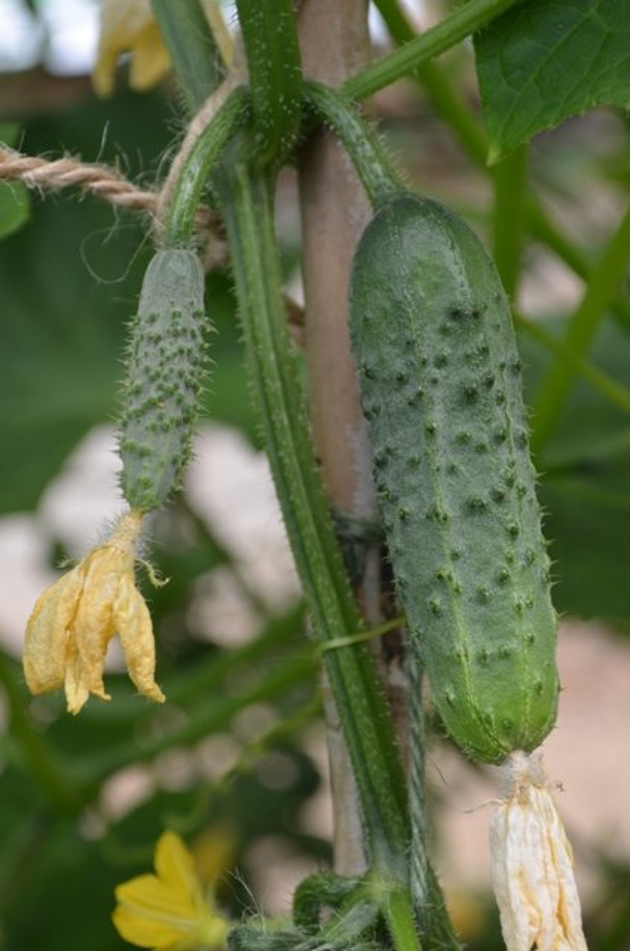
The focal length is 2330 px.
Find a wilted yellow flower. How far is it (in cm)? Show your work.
Location: (92, 624)
Opposite edges: (69, 709), (137, 513)
Size in the image = √((137 − 69)² + (709 − 513)²) = 207 px
Actual size ≈ 3.6 cm
Depth = focal length × actual size / size in the image = 2330 × 3.6 / 207 = 40.5 cm
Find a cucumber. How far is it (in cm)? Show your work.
Location: (453, 474)
Opposite edges: (404, 193), (502, 755)
Size in the image = √((502 − 404)² + (755 − 193)²) = 570 px
Actual size ≈ 10.5 cm
Depth = focal length × actual size / size in the image = 2330 × 10.5 / 570 = 42.9 cm
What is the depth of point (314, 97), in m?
0.46
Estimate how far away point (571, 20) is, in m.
0.47
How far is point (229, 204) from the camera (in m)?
0.47
